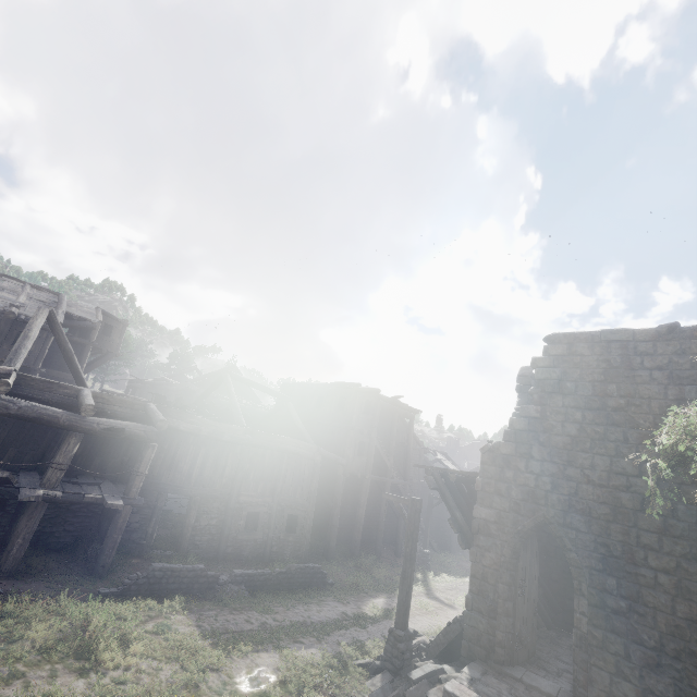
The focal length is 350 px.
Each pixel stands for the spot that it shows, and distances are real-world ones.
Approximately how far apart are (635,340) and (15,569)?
61.5 ft

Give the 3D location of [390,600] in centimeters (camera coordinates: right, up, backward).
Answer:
(189, -1136, -1570)

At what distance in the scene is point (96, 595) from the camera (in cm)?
991

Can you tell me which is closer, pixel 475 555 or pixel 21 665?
pixel 21 665

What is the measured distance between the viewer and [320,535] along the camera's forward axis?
79.0ft

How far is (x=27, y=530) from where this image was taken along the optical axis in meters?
9.97

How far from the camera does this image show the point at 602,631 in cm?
853

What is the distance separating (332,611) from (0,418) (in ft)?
43.5

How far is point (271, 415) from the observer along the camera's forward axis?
81.8 ft

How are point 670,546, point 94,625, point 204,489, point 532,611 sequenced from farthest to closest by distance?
point 204,489
point 532,611
point 670,546
point 94,625

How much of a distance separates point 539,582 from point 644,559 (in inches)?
253

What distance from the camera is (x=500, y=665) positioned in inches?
374

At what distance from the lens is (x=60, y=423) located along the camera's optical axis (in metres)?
10.7

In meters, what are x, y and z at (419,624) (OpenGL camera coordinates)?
(2.81, -10.89, -13.74)

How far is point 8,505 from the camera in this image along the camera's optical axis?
11.3m

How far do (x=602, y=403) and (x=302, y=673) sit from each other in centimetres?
1081

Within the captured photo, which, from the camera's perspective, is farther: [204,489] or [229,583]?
[204,489]

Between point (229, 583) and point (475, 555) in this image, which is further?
point (229, 583)

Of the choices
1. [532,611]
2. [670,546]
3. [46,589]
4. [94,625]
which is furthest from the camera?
[532,611]

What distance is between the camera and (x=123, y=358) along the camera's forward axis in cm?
4506

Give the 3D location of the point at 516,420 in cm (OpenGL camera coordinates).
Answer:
(542, -233, -1123)

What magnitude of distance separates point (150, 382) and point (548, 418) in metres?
35.4

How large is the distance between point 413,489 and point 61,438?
25.8 metres
